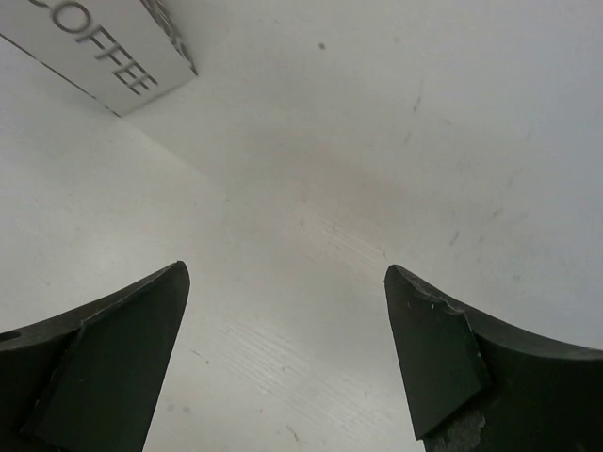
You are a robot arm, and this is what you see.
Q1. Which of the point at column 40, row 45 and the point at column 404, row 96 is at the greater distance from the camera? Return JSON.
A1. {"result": "point at column 404, row 96"}

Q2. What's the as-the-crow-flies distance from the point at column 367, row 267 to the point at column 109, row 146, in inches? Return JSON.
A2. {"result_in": 11.8}

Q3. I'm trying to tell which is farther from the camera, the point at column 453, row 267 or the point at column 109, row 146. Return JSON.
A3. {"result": "point at column 109, row 146"}

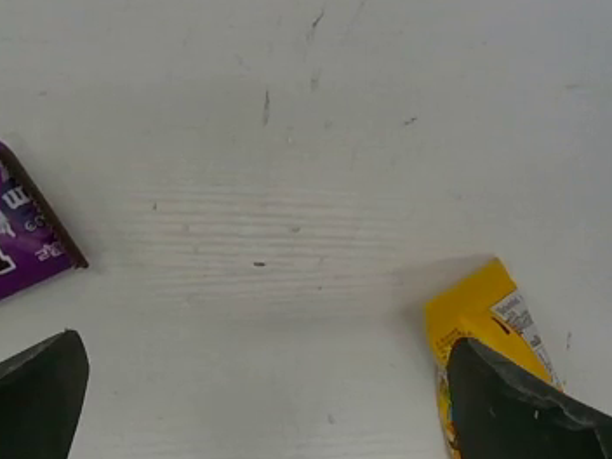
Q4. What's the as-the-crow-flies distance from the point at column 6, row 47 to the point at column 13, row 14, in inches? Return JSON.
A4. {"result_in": 0.6}

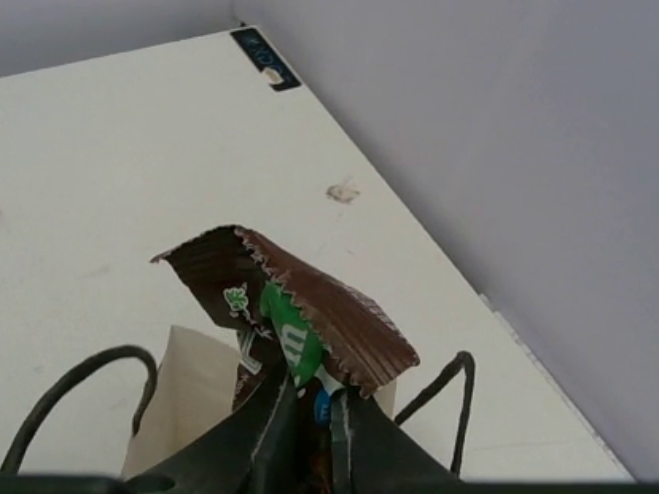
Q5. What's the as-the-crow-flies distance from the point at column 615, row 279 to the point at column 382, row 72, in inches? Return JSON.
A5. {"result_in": 11.2}

